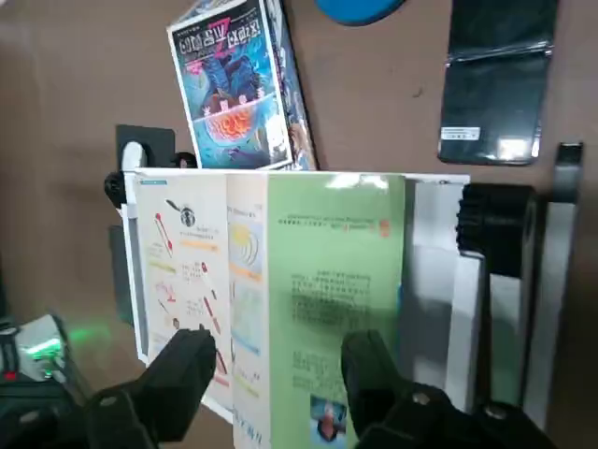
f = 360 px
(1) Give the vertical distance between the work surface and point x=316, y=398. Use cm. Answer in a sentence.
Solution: It's 15.6 cm up.
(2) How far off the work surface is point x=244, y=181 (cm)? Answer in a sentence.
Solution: Its height is 15.2 cm.
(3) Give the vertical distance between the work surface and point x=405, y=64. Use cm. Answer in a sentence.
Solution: It's 0.0 cm up.
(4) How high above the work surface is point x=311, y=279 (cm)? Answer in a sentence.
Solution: It's 15.5 cm up.
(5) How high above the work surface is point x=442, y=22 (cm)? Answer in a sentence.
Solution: It's 0.0 cm up.
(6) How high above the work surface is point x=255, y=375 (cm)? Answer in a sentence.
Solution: Its height is 16.1 cm.
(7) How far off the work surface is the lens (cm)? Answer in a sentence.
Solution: It's 33.4 cm up.
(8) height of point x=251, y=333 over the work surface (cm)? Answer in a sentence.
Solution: Its height is 15.9 cm.
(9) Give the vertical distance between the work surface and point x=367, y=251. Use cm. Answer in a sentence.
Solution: Its height is 14.5 cm.
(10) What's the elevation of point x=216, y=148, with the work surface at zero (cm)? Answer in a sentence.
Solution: It's 3.3 cm up.
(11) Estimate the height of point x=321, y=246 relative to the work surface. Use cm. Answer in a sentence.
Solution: Its height is 15.2 cm.
